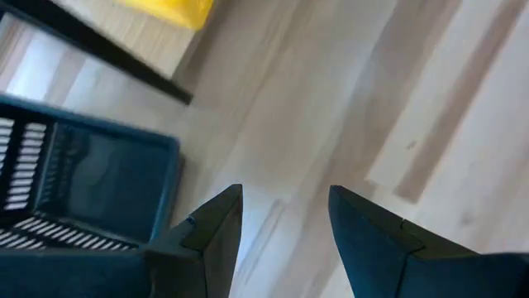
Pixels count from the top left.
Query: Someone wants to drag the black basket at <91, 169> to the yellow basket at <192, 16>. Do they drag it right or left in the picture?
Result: Right.
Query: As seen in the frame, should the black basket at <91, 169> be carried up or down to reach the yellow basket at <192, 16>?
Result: Up.
